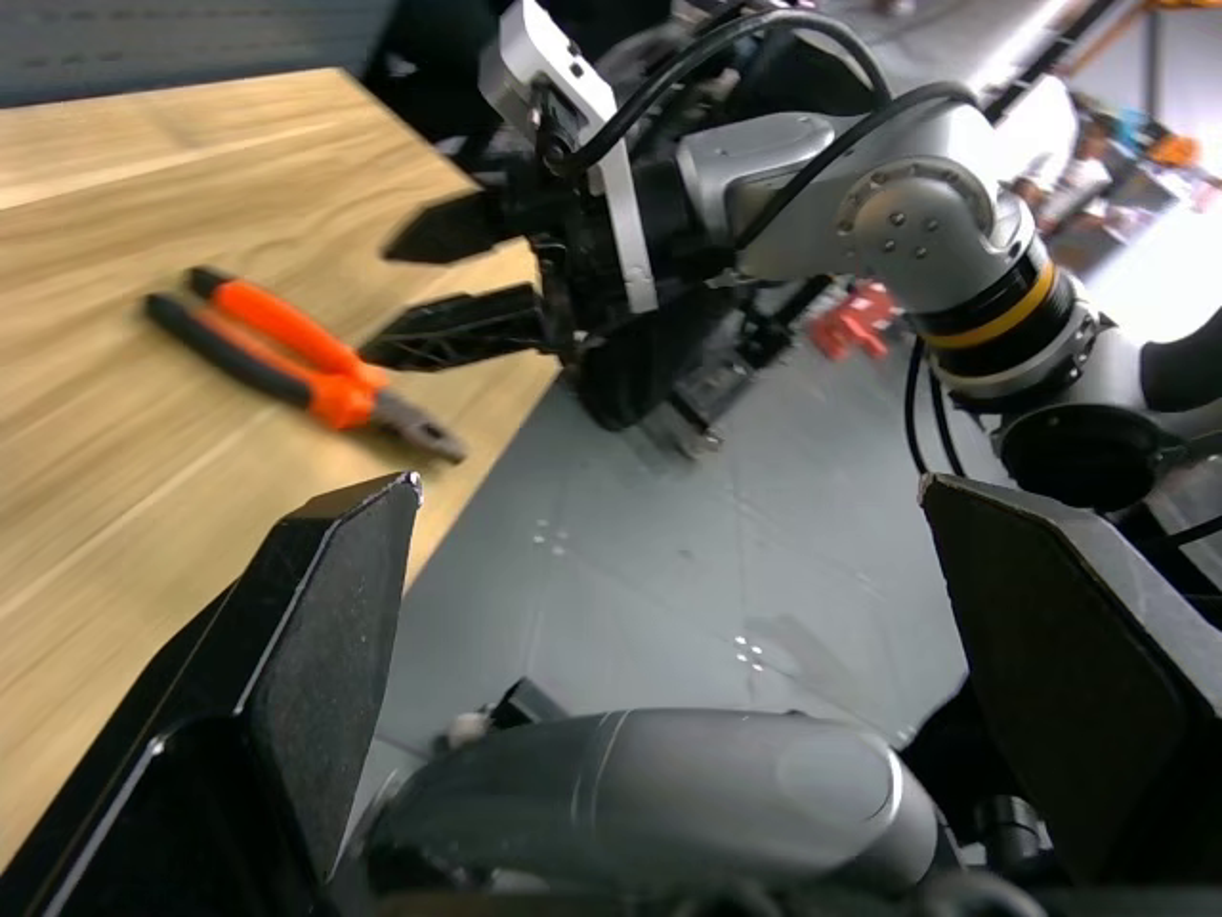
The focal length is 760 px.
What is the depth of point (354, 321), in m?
0.400
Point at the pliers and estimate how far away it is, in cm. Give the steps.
Pixel: (340, 390)
Edge pixels: (202, 307), (464, 453)
Size in pixels = √((464 − 202)² + (453 − 307)²) = 300 px
Physical size ≈ 13.6 cm
Distance = focal length × physical size ÷ size in pixels = 760 × 13.6 ÷ 300 = 34.5 cm
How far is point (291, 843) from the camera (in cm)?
6.7
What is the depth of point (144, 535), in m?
0.261
